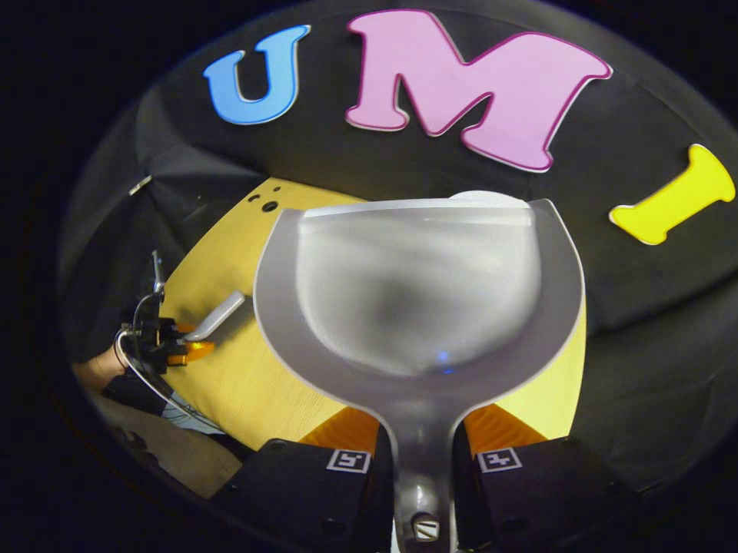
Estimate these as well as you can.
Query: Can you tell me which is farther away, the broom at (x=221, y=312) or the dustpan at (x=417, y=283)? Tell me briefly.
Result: Farther: the broom
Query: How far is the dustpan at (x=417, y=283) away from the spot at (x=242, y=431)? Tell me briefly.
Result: Around 459 millimeters, point to point.
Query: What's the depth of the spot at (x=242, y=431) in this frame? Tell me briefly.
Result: Approximately 328 millimeters.
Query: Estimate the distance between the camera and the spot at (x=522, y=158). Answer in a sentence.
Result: The spot at (x=522, y=158) sits about 260 millimeters away.
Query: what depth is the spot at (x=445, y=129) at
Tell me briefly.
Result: 278 millimeters, roughly.
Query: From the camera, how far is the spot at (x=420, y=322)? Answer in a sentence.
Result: I'd say 160 millimeters.
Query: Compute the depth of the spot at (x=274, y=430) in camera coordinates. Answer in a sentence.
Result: Its depth is about 333 millimeters.
